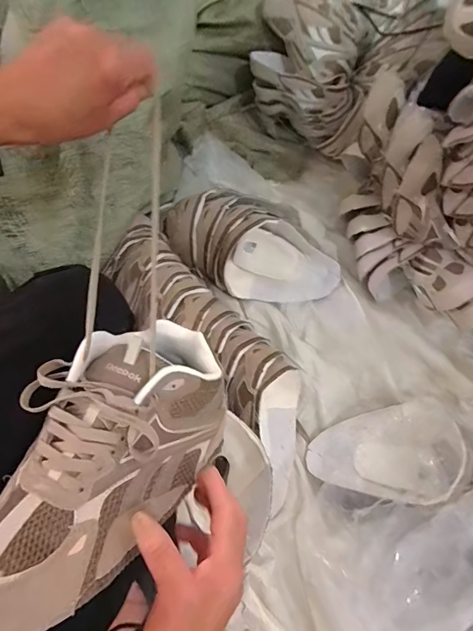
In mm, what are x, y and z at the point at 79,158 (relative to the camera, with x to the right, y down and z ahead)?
(-190, -191, 468)

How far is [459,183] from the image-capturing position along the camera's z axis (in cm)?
56.6

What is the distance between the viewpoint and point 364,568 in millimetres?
511

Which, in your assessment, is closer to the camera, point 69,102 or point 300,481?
point 69,102

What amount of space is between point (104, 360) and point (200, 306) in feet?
0.97

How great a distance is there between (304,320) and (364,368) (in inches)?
5.53

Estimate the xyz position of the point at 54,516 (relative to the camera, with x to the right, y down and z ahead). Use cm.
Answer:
(-11.8, 13.0, 25.0)

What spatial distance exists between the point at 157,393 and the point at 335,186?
81.7 cm

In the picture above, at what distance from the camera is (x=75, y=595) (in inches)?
9.17

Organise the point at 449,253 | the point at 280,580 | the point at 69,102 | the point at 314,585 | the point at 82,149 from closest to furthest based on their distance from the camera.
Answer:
the point at 69,102 < the point at 82,149 < the point at 314,585 < the point at 280,580 < the point at 449,253

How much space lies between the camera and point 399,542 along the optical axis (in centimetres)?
50.0

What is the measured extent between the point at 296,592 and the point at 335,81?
99.2 centimetres

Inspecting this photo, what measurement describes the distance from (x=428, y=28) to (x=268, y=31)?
37.8cm

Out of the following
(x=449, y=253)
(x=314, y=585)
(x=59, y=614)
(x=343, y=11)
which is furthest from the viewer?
(x=343, y=11)

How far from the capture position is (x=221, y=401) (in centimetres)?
33.9

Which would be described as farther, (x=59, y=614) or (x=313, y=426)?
(x=313, y=426)

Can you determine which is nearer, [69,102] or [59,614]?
[59,614]

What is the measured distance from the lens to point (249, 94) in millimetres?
936

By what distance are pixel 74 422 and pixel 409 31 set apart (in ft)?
3.53

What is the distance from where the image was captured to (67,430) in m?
0.29

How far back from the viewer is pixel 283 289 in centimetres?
77.9

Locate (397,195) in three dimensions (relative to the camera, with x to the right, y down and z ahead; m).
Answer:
(0.263, -0.196, 0.628)

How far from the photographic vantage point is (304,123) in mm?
914
